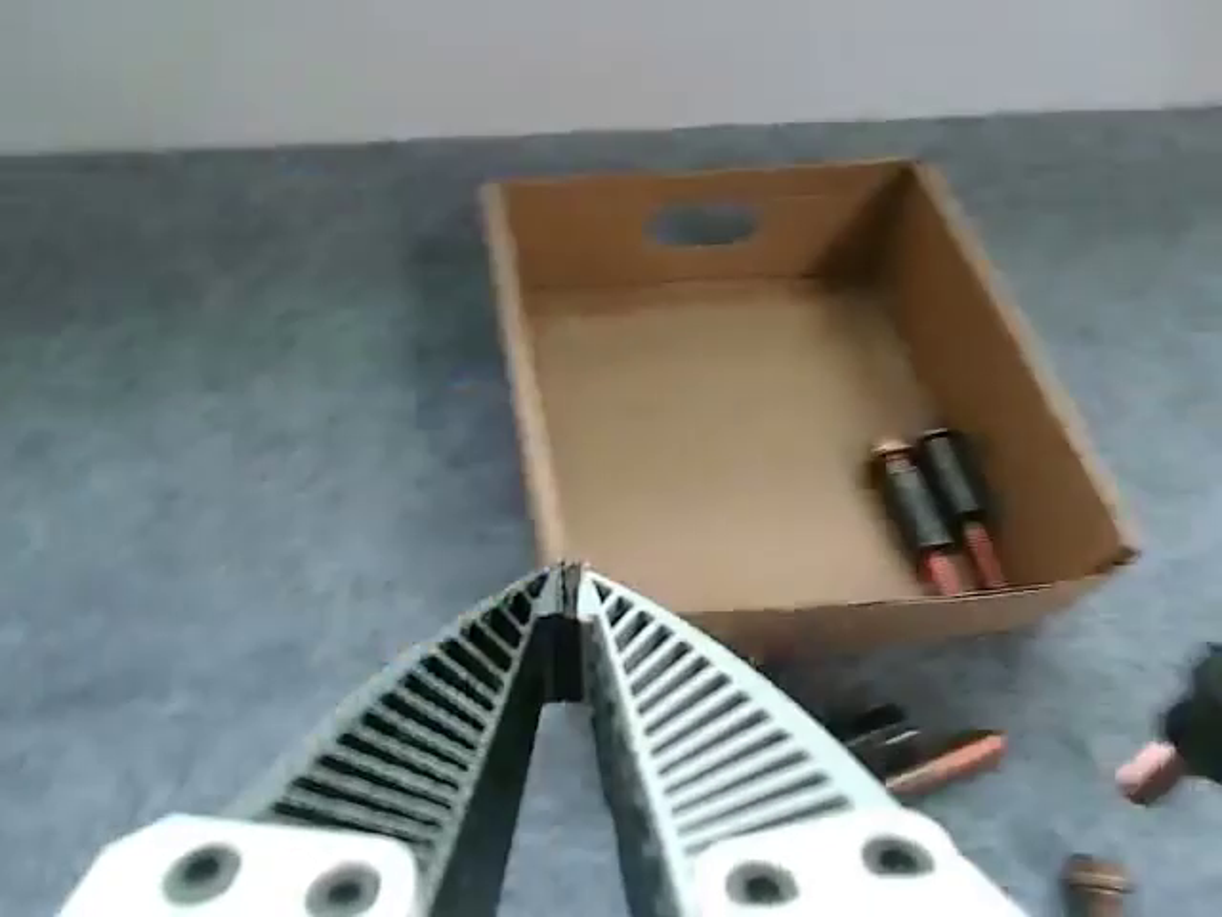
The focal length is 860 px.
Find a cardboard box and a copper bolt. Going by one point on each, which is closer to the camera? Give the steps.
Cardboard box: at (718, 333), depth ≈ 38.4 cm
Copper bolt: at (1096, 887), depth ≈ 26.9 cm
Depths: 26.9 < 38.4
Closer to the camera: copper bolt
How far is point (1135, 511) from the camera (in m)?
0.343
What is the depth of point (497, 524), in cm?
33.2
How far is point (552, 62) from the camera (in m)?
0.433
